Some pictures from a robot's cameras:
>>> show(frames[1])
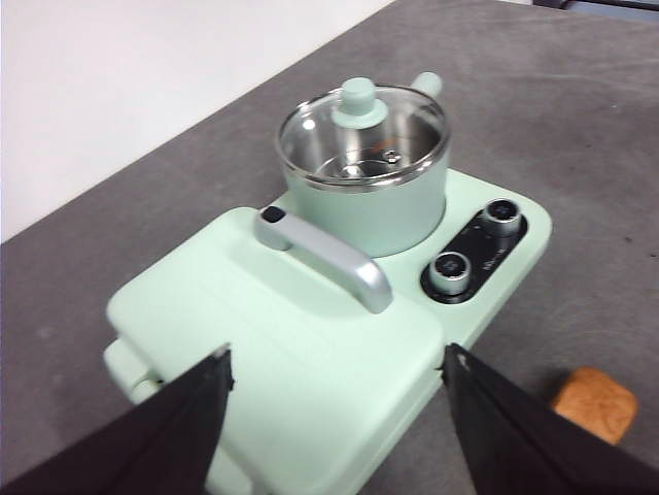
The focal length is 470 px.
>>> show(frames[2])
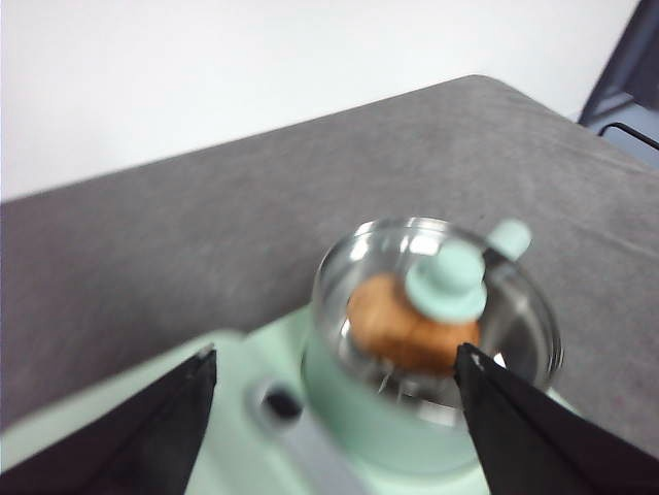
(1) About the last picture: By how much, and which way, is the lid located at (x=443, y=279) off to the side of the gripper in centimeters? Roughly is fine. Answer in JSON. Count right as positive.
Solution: {"right_cm": 6}
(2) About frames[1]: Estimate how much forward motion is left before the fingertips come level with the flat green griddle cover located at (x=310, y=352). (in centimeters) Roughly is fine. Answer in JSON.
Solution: {"answer_cm": 18}
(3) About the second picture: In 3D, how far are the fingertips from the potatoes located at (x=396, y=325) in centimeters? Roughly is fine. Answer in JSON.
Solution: {"answer_cm": 17}
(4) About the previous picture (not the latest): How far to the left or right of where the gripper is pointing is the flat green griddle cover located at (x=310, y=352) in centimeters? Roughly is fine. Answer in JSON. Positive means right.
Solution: {"right_cm": -2}
